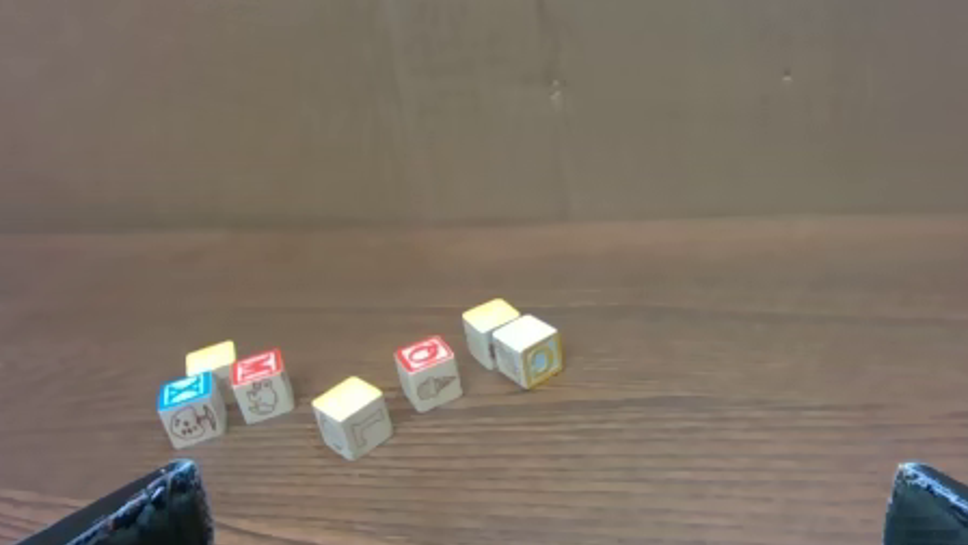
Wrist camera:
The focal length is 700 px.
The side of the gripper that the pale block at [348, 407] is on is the left.
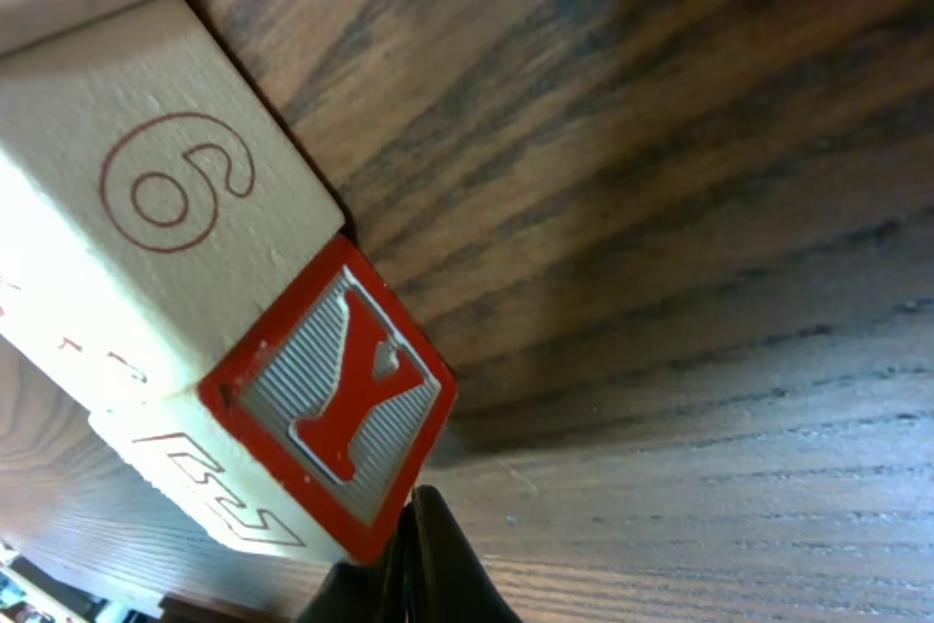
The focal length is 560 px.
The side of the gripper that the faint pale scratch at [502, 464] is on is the right.
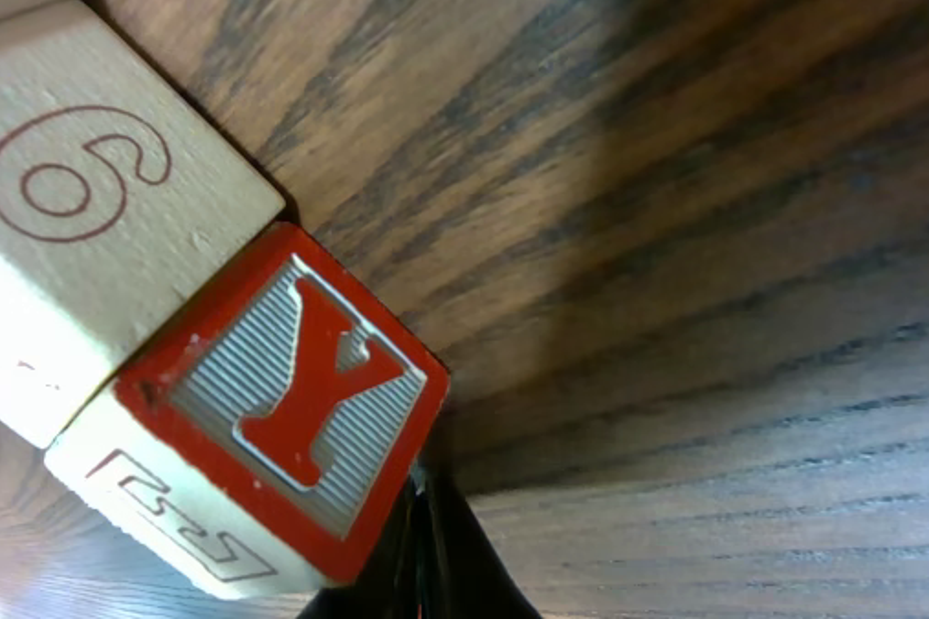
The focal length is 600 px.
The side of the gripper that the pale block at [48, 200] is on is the left.
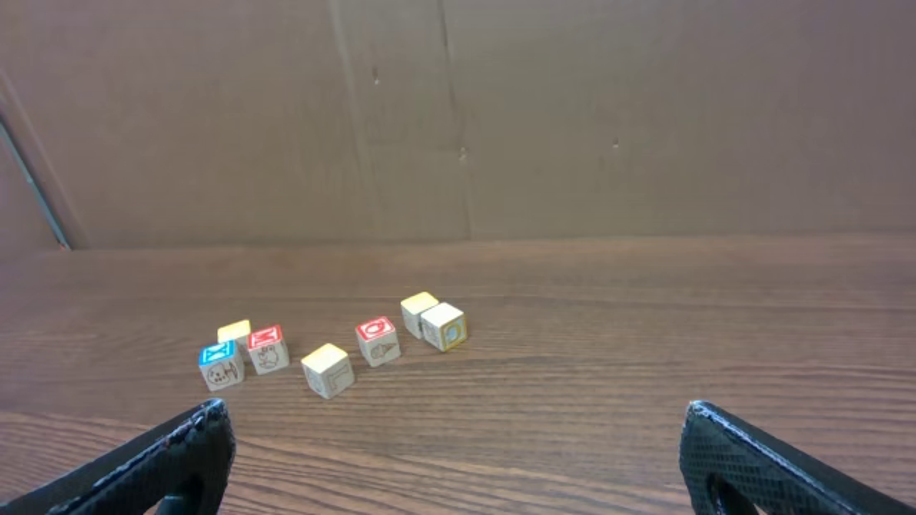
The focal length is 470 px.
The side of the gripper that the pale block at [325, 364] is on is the left.
